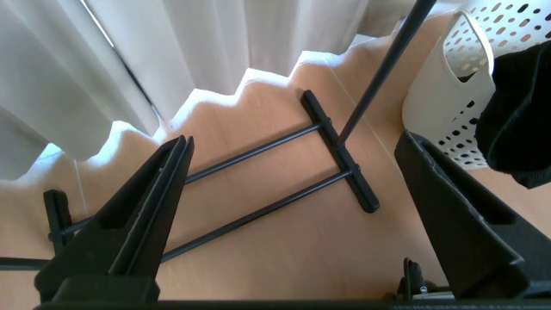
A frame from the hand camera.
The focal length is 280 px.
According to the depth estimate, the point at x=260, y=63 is 86.4 cm from the camera.
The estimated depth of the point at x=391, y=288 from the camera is 69.8 cm.
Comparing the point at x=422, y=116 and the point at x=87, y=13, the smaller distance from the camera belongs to the point at x=87, y=13.
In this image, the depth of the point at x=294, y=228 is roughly 74.8 cm.
